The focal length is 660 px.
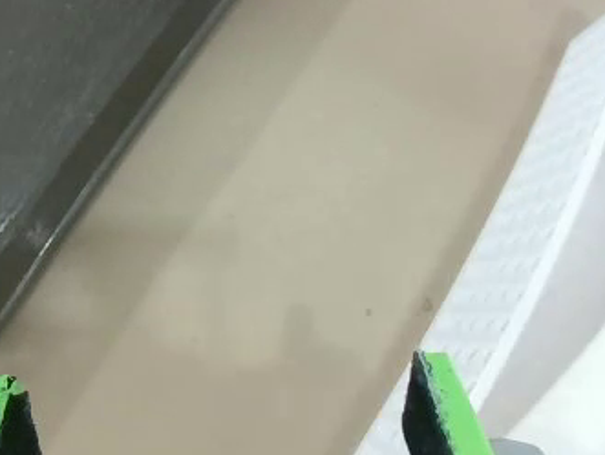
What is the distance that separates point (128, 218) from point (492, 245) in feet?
0.476

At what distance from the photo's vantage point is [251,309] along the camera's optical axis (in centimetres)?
25.3

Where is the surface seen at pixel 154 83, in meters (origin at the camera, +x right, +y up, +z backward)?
(-0.056, 0.055, -0.245)

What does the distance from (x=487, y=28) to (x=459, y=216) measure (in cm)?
9.0

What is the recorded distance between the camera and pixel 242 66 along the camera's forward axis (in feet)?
0.849

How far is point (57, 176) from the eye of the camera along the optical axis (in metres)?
0.233

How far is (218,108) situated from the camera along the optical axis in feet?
0.835

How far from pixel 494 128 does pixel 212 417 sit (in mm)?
174

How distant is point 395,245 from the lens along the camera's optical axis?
272 mm

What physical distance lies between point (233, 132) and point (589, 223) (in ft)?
0.571

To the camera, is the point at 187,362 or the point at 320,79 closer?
the point at 187,362

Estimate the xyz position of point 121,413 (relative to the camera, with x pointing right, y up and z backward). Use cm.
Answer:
(-6.7, -7.1, -23.6)

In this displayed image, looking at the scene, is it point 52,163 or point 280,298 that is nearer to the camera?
point 52,163

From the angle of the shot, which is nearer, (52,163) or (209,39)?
(52,163)

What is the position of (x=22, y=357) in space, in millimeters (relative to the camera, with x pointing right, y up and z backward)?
(-102, -49, -226)

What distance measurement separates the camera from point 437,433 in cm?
11.5

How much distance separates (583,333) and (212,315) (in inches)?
6.85

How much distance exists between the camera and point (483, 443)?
10.8 centimetres

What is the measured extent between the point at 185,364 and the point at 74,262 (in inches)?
2.25

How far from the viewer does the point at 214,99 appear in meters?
0.254

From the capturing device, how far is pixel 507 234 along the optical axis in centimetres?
25.7
